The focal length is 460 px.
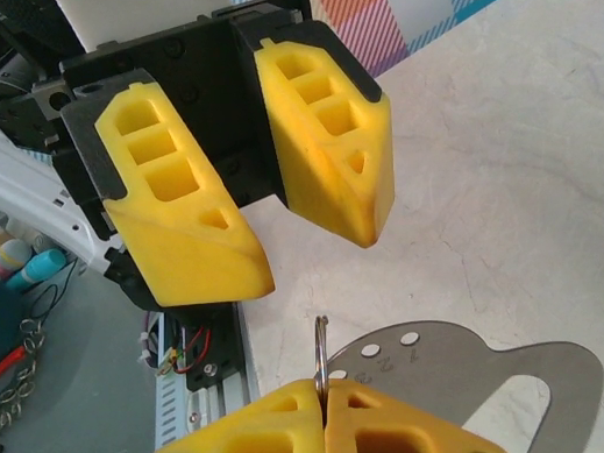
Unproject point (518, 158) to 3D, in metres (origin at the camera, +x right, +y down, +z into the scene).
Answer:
(0.219, -0.068, 0.454)

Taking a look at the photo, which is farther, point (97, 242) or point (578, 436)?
point (97, 242)

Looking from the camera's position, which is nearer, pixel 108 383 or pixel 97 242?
pixel 97 242

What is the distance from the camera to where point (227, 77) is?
0.154 metres

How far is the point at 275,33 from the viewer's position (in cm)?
14.2

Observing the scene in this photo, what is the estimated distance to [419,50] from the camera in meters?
0.670

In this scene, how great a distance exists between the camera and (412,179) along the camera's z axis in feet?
1.682

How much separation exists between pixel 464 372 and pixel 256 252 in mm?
310

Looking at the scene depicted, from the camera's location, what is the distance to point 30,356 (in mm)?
693

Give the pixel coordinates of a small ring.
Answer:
(321, 345)

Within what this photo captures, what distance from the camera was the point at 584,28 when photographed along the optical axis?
520mm

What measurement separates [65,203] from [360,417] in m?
0.418

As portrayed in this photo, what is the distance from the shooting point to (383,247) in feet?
1.557

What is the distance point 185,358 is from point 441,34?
61.3 cm

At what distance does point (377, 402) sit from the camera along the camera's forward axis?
7.8cm

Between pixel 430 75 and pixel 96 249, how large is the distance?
0.470 m

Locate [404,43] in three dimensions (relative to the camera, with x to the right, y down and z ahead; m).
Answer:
(0.163, -0.289, 0.723)
